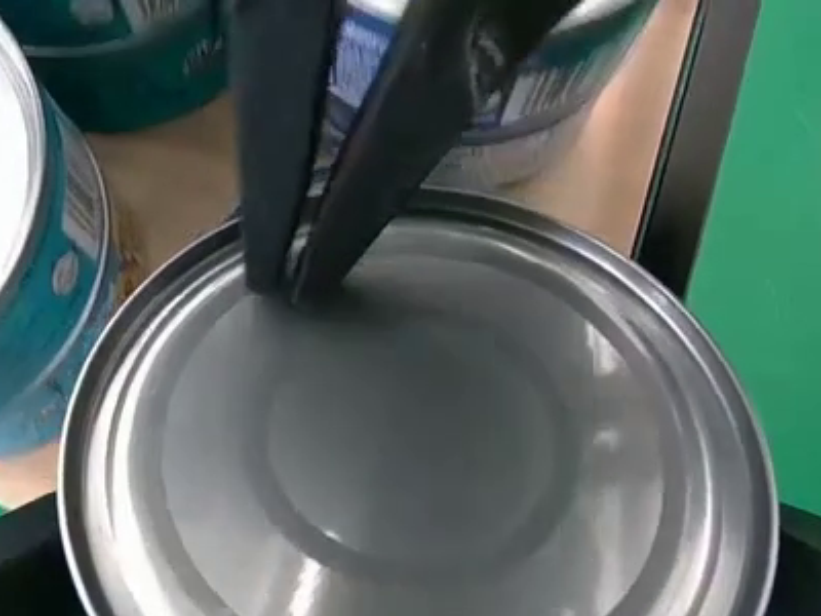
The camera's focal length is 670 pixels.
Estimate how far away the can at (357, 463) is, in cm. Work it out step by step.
Actual size ≈ 8.2 cm
Edges: (60, 463), (768, 463)
Size in the image = 768 − 60 = 708 px
Depth = focal length × actual size ÷ size in the image = 670 × 8.2 ÷ 708 = 7.8 cm
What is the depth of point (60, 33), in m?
0.135
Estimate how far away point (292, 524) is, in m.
0.076
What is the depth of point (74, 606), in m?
0.084
